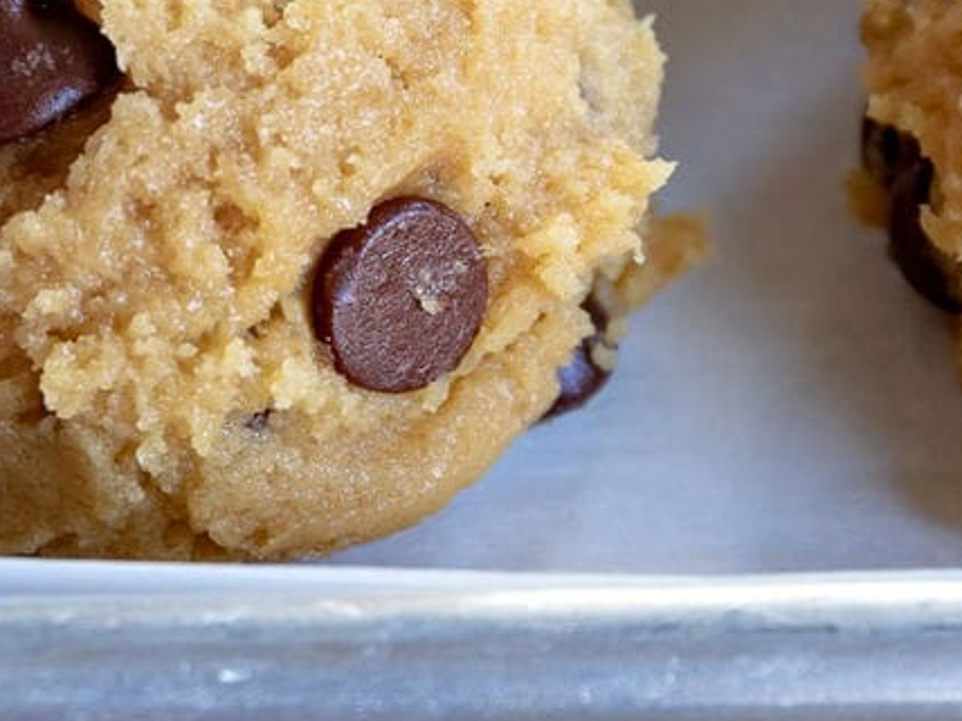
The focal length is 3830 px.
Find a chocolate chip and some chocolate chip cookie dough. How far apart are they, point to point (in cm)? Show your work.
Chocolate chip: at (398, 295), depth: about 19.6 cm
Chocolate chip cookie dough: at (180, 140), depth: about 19.4 cm
Offset in the image plane: about 1.4 cm
Depth offset = 19.6 - 19.4 = 0.2 cm
Total distance = sqrt(offset in the image plane^2 + depth offset^2) = sqrt(1.4^2 + 0.2^2) = 1.4 cm
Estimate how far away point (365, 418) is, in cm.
19.9
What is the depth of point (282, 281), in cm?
19.4
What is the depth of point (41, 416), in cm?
19.9
